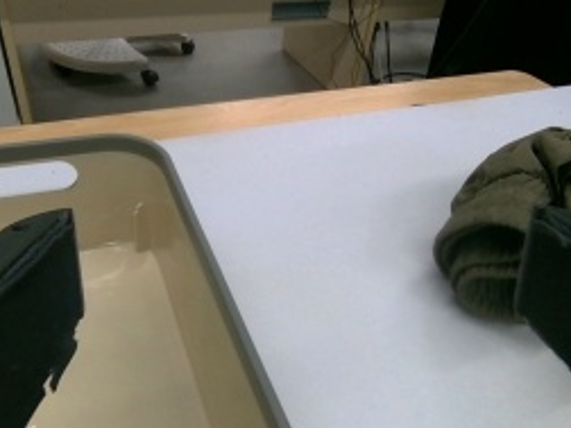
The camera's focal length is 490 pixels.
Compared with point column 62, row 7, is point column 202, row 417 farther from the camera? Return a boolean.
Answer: False
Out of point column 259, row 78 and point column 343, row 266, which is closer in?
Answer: Of point column 343, row 266 and point column 259, row 78, the one nearer the lens is point column 343, row 266.
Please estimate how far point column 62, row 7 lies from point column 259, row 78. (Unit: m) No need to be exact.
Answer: The estimated distance from point column 259, row 78 to point column 62, row 7 is 0.9 m.
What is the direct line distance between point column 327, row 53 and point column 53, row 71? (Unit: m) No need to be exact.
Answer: The distance from point column 327, row 53 to point column 53, row 71 is 1.1 m.
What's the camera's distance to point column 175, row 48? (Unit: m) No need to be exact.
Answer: The camera depth at point column 175, row 48 is 2.1 m.
